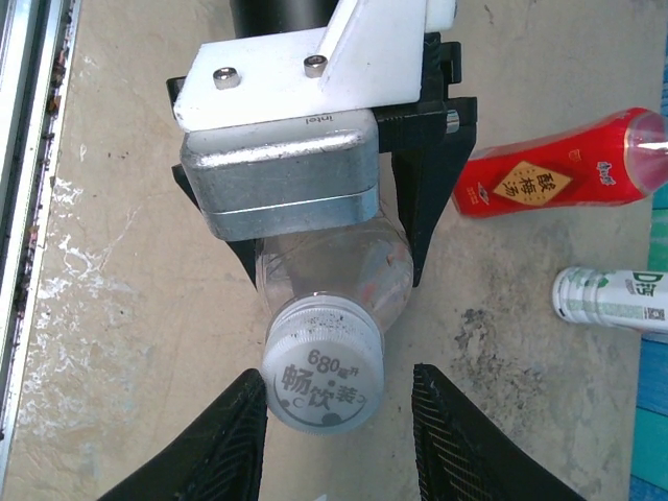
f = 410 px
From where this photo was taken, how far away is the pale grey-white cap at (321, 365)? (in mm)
Looks like 95 mm.

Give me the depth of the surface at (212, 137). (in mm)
It's about 84 mm away.

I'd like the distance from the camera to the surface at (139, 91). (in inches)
Its depth is about 11.8 in.

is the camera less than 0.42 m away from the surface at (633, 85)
No.

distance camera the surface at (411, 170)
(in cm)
Around 15.4 cm.

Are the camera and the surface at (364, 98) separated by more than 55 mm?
Yes.

